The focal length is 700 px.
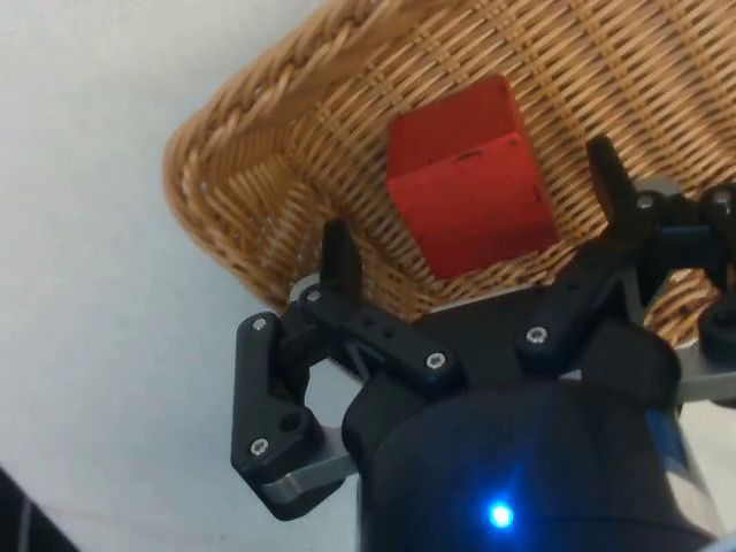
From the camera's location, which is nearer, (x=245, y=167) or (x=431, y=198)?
(x=431, y=198)

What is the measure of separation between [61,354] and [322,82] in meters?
0.248

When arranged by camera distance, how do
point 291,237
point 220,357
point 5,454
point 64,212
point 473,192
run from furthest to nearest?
point 5,454 → point 220,357 → point 64,212 → point 291,237 → point 473,192

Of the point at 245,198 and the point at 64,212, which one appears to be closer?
the point at 245,198

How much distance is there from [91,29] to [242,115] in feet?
0.309

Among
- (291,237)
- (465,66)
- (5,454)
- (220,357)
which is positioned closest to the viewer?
(465,66)

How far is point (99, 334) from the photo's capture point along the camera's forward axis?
0.389m

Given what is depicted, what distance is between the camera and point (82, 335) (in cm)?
39.0

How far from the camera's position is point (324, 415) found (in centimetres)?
41.9

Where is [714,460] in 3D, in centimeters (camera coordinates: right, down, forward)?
(21.0, 10.5, 43.0)

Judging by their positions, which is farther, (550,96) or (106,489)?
(106,489)

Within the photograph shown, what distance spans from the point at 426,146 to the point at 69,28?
0.500ft

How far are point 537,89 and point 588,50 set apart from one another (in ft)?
0.073

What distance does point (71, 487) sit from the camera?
48.5 centimetres

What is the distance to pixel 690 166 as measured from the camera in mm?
289

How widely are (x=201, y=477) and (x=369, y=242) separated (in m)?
0.237

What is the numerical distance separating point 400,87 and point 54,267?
0.204 m

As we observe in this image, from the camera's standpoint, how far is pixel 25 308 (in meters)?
0.380

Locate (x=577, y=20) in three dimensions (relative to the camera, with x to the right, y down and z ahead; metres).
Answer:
(0.075, -0.097, 0.255)

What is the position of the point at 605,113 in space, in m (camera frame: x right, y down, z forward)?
(0.092, -0.069, 0.276)

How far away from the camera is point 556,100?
273mm

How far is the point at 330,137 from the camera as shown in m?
0.291

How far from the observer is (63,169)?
32.2 cm
